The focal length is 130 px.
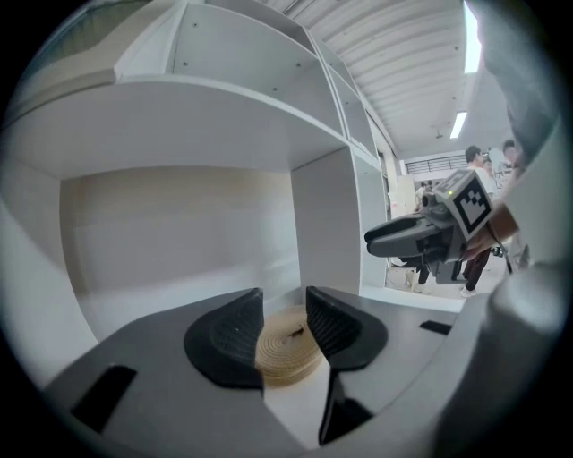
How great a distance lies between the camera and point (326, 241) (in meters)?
0.363

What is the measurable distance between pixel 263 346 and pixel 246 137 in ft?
1.370

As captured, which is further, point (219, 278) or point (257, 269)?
point (257, 269)

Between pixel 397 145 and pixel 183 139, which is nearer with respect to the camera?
pixel 183 139

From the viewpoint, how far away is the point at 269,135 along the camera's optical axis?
22.0 centimetres

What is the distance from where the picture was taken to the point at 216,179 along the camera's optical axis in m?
0.389

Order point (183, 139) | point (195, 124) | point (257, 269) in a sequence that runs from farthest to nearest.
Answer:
point (257, 269), point (183, 139), point (195, 124)

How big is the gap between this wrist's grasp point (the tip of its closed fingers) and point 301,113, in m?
0.247

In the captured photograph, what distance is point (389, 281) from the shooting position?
1562mm

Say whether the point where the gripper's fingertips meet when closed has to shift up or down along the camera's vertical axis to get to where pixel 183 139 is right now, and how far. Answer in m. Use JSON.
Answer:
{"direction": "up", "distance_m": 0.205}

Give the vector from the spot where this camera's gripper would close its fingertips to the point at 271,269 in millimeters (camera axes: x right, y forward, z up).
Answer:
(-68, 417, -119)

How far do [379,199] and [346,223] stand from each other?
273mm

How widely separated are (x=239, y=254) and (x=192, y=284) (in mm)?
179

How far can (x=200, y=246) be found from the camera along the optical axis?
36.7 centimetres

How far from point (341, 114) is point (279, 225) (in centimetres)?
43.1

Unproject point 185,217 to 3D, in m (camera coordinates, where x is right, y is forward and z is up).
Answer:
(-0.292, 0.338, 0.026)

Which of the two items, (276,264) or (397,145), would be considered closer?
(276,264)

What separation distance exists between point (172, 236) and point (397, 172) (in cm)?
477.0

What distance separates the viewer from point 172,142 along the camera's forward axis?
0.171 meters

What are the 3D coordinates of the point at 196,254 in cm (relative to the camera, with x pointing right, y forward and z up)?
(-27.0, 35.8, -8.3)

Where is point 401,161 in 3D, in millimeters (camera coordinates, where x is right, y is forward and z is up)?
(4169, 3740, 2382)

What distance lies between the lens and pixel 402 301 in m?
0.352

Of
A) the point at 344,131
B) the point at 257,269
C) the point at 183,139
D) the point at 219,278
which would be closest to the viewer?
the point at 183,139

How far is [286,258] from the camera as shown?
575mm

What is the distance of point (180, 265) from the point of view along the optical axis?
1.073 ft

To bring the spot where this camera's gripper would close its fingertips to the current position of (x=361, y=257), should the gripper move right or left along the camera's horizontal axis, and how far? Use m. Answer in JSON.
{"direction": "right", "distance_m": 0.167}

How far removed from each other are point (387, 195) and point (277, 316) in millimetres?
3927
